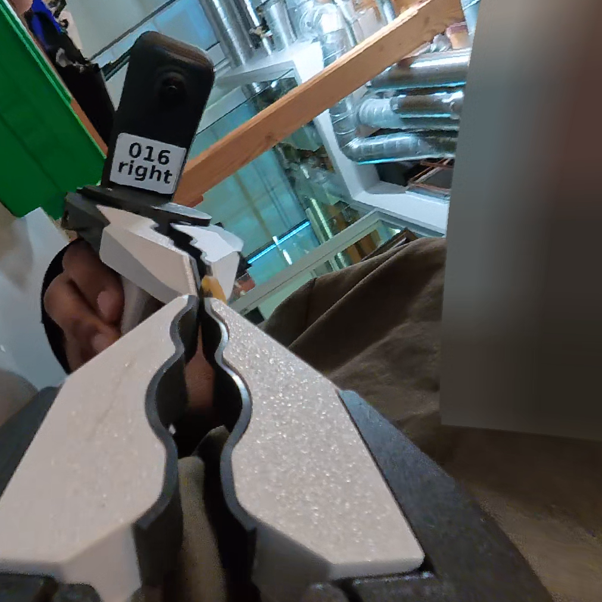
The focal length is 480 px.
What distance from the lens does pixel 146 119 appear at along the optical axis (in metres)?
0.26

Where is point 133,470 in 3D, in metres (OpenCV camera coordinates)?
(-0.027, 0.027, 0.071)

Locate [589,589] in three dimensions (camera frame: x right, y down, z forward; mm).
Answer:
(90, 95, 170)

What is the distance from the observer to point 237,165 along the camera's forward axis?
2891 millimetres

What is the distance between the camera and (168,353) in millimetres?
100

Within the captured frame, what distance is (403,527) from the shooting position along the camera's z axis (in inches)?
2.79

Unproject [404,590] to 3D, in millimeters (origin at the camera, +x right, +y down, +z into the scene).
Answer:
(13, 37, 62)

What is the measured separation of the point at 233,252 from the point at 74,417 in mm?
137

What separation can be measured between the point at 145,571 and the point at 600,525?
0.609 ft

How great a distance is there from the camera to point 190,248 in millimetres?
193

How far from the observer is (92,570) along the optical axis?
5.7cm

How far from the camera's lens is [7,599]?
51mm

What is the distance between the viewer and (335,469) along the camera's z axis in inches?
3.08

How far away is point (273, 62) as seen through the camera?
463.2 centimetres
